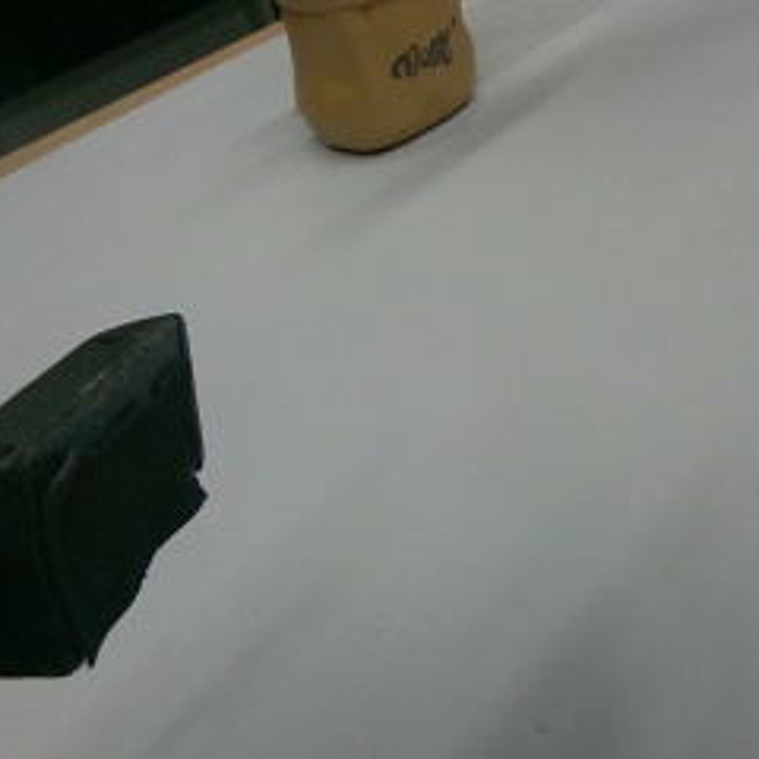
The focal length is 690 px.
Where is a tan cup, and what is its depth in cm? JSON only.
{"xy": [381, 52], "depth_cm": 27.7}
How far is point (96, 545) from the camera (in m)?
0.077
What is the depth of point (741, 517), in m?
0.148
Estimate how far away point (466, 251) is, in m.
0.240
